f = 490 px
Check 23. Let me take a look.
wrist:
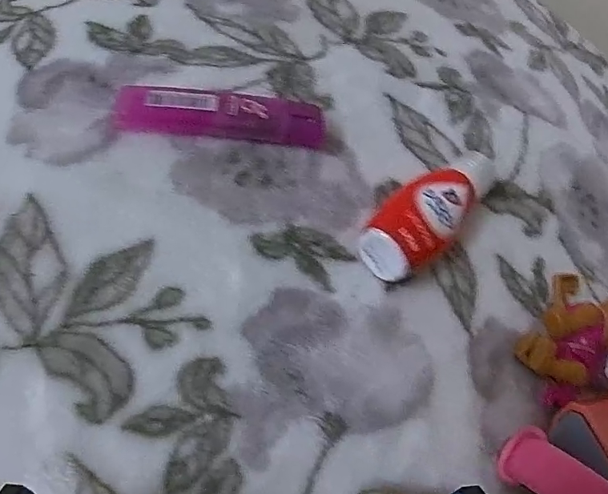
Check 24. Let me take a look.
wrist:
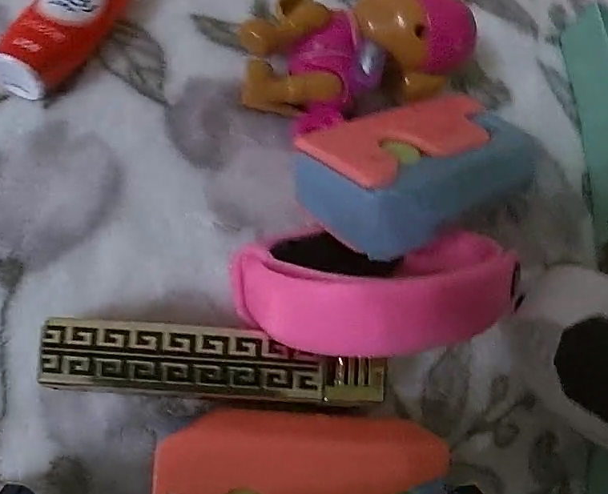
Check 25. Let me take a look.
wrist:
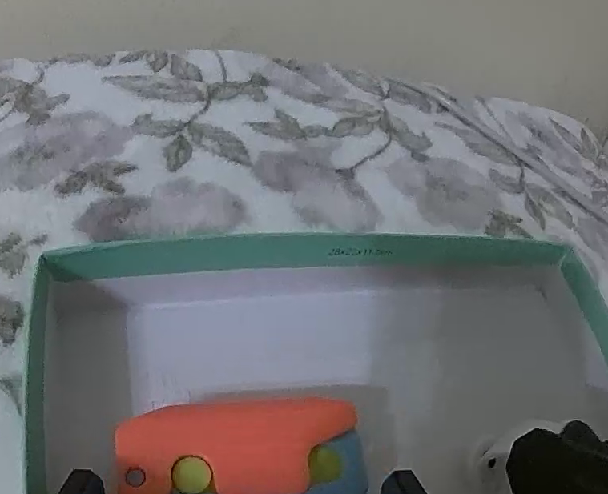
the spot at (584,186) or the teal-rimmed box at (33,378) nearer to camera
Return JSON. {"value": "teal-rimmed box at (33,378)"}
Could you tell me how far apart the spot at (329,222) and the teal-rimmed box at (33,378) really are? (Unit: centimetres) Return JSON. {"value_cm": 14.6}
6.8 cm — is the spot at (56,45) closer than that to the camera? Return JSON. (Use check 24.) {"value": false}
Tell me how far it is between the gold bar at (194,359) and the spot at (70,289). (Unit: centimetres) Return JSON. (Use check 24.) {"value_cm": 4.4}
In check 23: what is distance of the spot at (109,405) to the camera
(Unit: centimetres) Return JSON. {"value_cm": 13.6}
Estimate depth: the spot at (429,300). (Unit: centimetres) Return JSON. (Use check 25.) {"value_cm": 20.6}
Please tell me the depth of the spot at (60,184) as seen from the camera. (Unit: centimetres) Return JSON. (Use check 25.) {"value_cm": 20.3}
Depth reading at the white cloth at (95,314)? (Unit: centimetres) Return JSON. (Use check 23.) {"value_cm": 14.7}
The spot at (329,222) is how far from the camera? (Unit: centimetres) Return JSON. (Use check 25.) {"value_cm": 22.6}
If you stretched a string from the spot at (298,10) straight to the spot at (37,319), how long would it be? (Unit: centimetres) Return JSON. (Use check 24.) {"value_cm": 11.5}
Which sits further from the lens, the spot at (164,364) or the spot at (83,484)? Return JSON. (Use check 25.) {"value": "spot at (164,364)"}
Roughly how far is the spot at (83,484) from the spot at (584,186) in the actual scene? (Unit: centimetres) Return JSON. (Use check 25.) {"value_cm": 38.7}
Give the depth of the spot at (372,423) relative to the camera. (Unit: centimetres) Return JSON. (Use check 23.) {"value_cm": 15.6}
